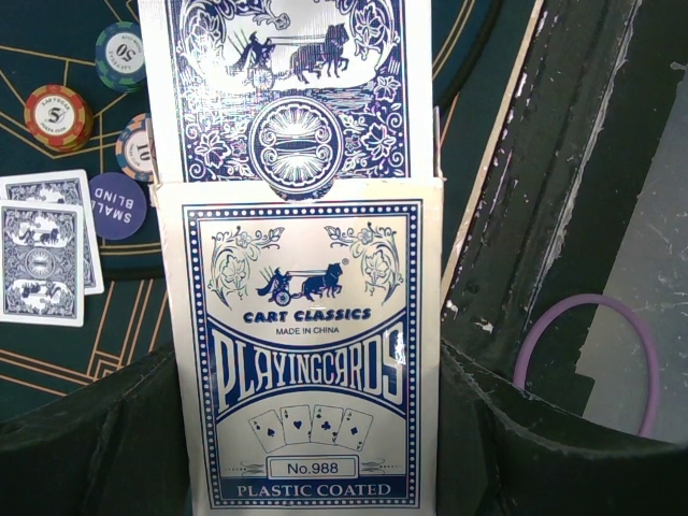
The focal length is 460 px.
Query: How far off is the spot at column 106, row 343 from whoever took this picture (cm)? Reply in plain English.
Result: From where the picture was taken, the spot at column 106, row 343 is about 33.6 cm away.
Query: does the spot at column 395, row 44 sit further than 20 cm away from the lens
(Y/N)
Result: N.
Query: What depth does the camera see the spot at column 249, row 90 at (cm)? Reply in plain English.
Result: The spot at column 249, row 90 sits 10.1 cm from the camera.
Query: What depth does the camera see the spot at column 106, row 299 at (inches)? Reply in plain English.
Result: From the lens, the spot at column 106, row 299 is about 13.1 in away.
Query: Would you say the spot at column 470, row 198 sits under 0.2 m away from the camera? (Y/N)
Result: N.
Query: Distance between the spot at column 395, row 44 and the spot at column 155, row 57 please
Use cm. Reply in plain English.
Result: distance from the spot at column 395, row 44 to the spot at column 155, row 57 is roughly 5.3 cm
